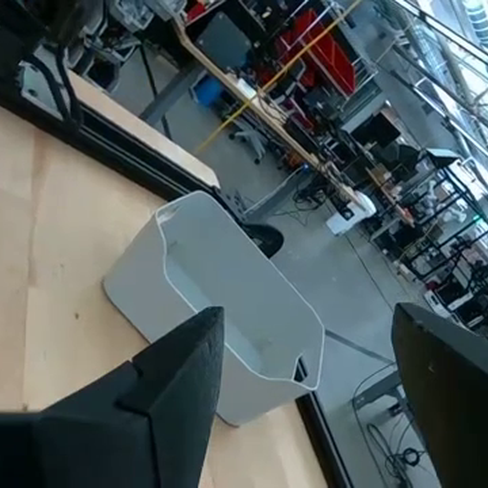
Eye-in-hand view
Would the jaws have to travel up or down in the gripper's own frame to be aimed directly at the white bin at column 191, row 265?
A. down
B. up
A
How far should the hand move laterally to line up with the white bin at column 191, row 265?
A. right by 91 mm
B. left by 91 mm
B
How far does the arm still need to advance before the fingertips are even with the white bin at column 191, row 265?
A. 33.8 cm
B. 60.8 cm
A
